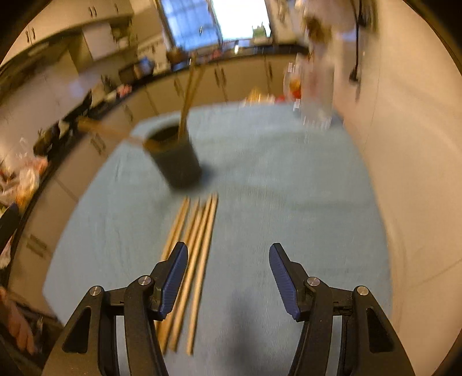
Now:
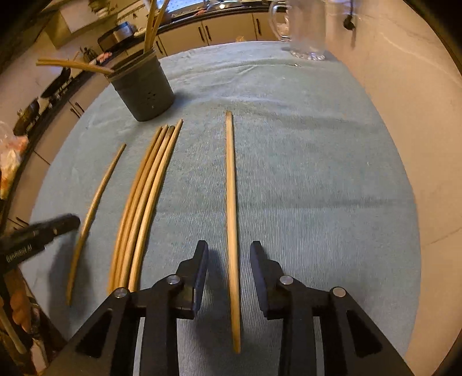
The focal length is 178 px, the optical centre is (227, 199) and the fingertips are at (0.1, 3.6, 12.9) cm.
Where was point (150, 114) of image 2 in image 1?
[180, 184]
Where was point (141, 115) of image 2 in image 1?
[171, 182]
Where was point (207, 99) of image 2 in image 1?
[230, 177]
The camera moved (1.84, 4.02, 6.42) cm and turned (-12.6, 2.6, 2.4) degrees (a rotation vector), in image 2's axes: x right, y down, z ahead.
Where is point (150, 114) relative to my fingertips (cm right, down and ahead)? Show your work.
Match in image 1: (180, 184)
Lens distortion: too large to triangulate
Depth by eye ≈ 22.4 cm
Right of the camera ≈ -11.5 cm
Down from the camera ≈ -12.6 cm
From the fingertips = (right, down, depth) - fingertips = (-11.5, -12.6, 22.4) - (0.1, 3.6, 12.9) = (-11.6, -16.2, 9.5) cm
Between the fingers? no
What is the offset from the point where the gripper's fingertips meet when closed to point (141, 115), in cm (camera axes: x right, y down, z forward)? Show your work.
Match in image 1: (171, 182)
Lens distortion: too large to triangulate
Depth by eye ≈ 22.2 cm
Right of the camera ≈ -13.0 cm
Down from the camera ≈ -12.6 cm
From the fingertips = (right, down, depth) - fingertips = (-13.0, -12.6, 22.2) - (0.1, 3.6, 12.9) = (-13.1, -16.2, 9.3) cm
Between the fingers? no
